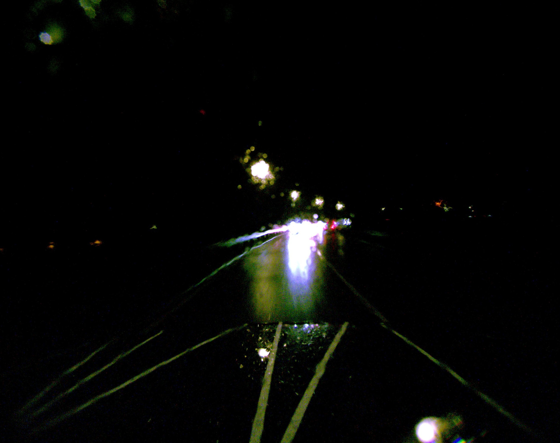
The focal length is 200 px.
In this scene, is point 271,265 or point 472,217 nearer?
point 271,265

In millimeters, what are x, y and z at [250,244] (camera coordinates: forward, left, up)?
(15506, 2416, -1604)

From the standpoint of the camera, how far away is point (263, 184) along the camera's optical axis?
69.7 feet

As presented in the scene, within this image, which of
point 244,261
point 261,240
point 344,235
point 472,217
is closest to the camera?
point 244,261

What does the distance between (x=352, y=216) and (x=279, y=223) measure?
65.3ft

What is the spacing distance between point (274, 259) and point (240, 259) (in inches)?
63.5

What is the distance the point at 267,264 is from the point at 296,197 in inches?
1409

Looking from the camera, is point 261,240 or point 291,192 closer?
point 261,240

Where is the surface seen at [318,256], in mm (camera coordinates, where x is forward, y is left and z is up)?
(9683, -1838, -1591)

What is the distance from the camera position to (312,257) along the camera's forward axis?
9587mm

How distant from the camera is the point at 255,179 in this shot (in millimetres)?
18710

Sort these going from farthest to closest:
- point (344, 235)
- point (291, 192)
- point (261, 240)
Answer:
point (291, 192) → point (344, 235) → point (261, 240)

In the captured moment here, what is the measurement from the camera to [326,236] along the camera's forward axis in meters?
27.1

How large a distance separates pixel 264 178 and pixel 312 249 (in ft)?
36.1

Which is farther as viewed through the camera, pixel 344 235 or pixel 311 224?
pixel 311 224

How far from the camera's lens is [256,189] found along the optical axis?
19703mm

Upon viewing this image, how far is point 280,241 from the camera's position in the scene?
1767 centimetres

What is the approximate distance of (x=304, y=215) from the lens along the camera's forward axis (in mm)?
64140

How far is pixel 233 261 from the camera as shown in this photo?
8.52 metres

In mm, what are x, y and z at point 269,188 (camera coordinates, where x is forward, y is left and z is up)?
(21547, 1324, 3879)

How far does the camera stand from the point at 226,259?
8627mm

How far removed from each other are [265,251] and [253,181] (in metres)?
9.08

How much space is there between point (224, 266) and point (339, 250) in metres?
6.75
